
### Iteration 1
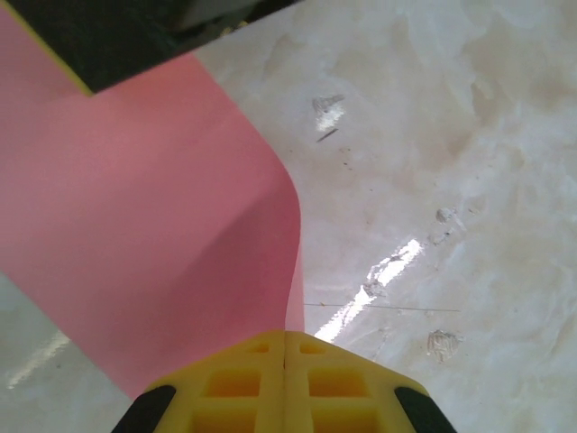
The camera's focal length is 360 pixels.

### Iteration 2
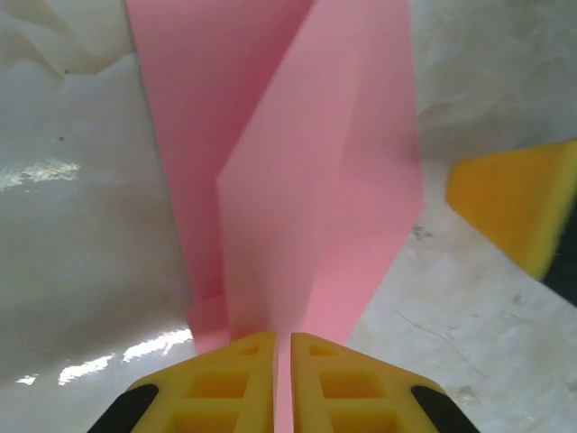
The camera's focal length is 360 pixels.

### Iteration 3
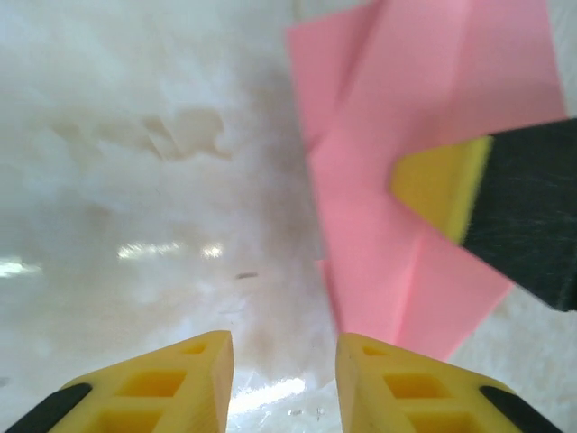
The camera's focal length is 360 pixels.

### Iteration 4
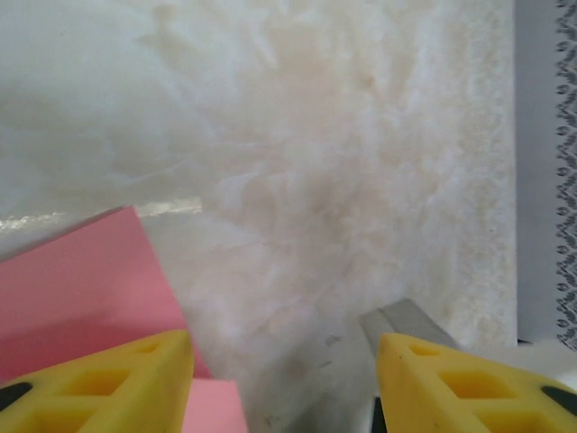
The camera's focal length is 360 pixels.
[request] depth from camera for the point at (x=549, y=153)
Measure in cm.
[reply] 51.3
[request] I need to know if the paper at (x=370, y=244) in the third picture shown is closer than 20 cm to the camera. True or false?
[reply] True
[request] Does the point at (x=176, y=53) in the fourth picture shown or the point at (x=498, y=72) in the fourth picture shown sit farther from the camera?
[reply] point at (x=498, y=72) in the fourth picture shown
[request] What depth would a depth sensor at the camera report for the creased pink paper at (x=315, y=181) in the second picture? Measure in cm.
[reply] 12.2
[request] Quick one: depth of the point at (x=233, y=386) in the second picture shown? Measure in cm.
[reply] 7.2
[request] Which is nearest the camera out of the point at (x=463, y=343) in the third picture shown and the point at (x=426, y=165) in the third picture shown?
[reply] point at (x=426, y=165) in the third picture shown
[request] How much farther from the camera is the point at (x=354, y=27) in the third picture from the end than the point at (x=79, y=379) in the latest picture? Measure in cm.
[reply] 4.9
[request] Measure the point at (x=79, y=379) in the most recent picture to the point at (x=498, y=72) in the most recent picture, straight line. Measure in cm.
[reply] 50.7
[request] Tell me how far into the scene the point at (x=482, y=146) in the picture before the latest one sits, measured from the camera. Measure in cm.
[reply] 10.1
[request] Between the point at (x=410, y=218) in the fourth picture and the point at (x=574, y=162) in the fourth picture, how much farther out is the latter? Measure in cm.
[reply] 25.6
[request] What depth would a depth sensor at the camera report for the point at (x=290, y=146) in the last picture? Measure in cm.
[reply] 16.7
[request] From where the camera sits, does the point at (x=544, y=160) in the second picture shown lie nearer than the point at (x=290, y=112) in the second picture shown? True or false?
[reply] True
